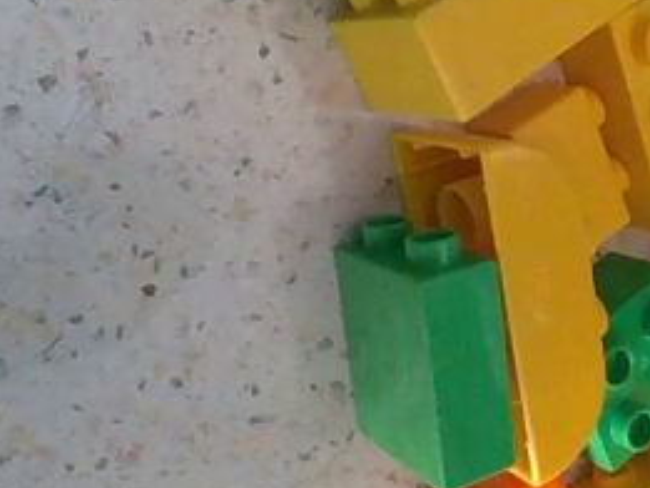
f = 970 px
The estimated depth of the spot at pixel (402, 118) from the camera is 18.4 centimetres.
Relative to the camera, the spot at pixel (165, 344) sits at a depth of 17.2 centimetres.
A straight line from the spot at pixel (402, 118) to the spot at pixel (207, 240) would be 4.3 centimetres long.
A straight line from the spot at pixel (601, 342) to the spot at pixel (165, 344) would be 7.7 centimetres long.
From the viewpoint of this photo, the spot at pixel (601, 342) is 17.3 centimetres away.
